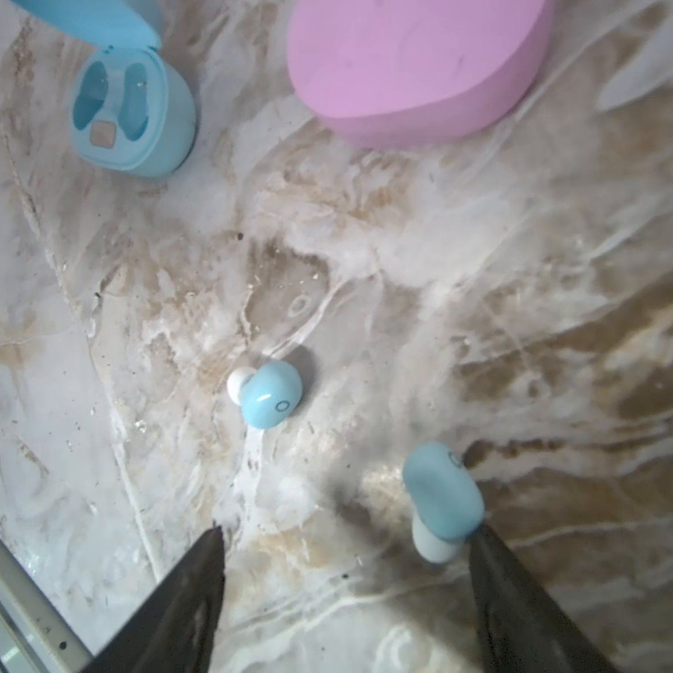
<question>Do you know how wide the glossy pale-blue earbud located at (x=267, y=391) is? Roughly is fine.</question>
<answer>20 mm</answer>
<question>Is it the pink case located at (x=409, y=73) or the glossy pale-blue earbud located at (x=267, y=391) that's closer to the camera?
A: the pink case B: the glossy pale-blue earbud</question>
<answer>A: the pink case</answer>
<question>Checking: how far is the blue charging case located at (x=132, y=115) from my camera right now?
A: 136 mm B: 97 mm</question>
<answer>A: 136 mm</answer>
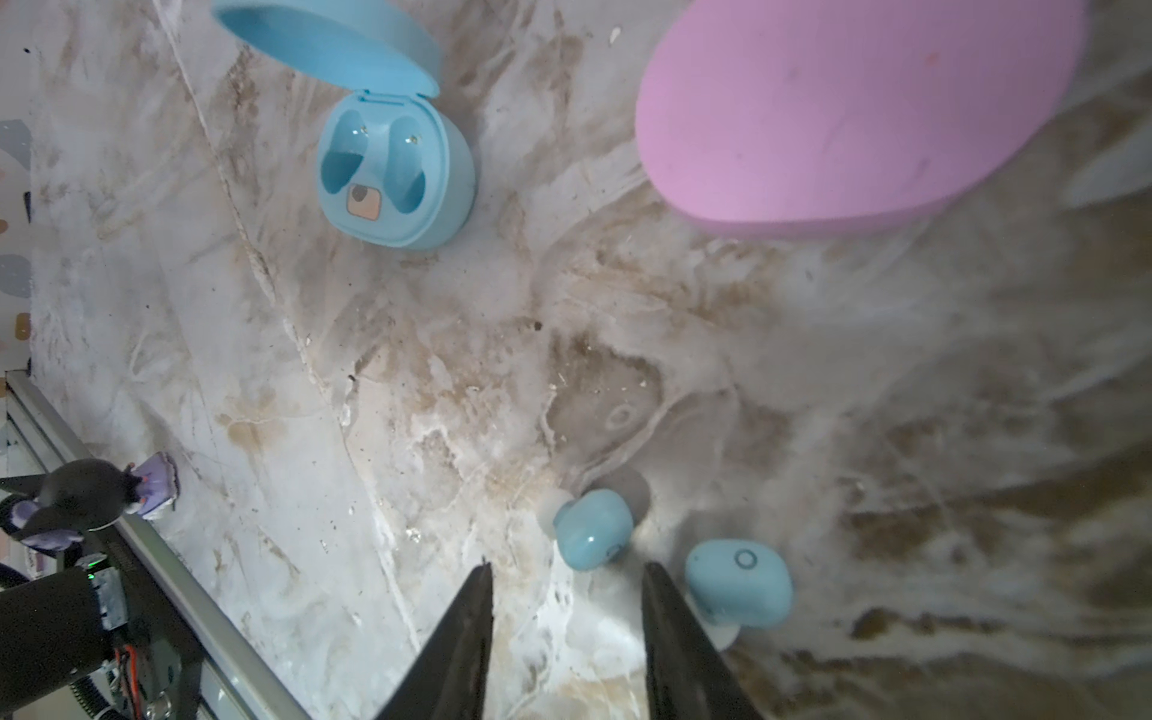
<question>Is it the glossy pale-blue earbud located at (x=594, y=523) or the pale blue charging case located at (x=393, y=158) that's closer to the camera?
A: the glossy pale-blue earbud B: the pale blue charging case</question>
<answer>A: the glossy pale-blue earbud</answer>
